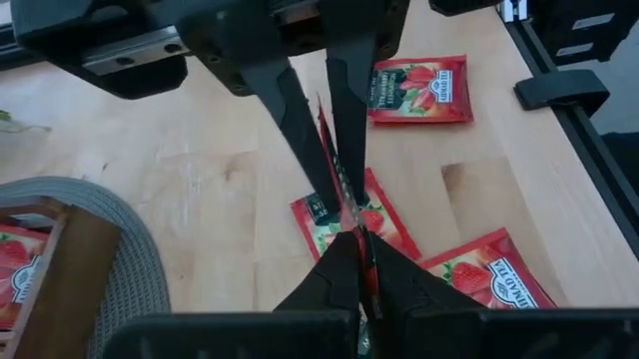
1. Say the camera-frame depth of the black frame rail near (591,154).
~217 millimeters
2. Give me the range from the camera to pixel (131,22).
~116 millimeters
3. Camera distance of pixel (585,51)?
~442 millimeters
